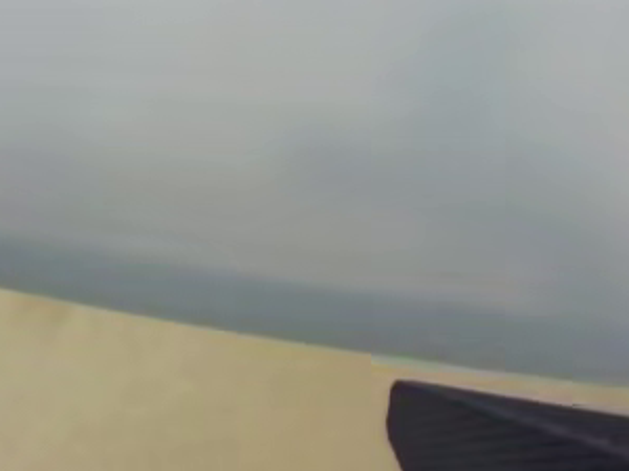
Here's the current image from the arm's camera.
| the spot at 351,178 distance to camera | 51.9 cm |
| distance from camera to the spot at 32,84 | 51.3 cm |
| camera depth of the spot at 330,407 | 42.0 cm |
| more remote of the spot at 263,145 and the spot at 168,245 | the spot at 168,245 |
| depth at the spot at 185,137 | 52.2 cm |
| camera depth of the spot at 349,250 | 56.5 cm |
